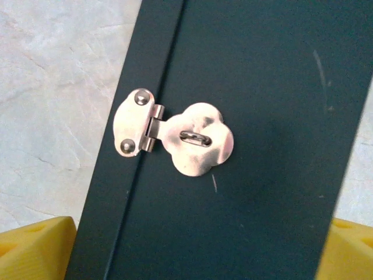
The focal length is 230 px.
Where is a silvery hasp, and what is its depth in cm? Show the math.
Pixel: (181, 137)
Opposite edges: (113, 120), (232, 147)
Size in pixels = sqrt((232 - 113)**2 + (147 - 120)**2) = 122 px
Actual size ~ 4.3 cm
Distance = focal length * actual size / size in pixels = 230 * 4.3 / 122 = 8.1 cm
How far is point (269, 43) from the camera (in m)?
0.077
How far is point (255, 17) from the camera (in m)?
0.079
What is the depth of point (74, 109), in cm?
24.0
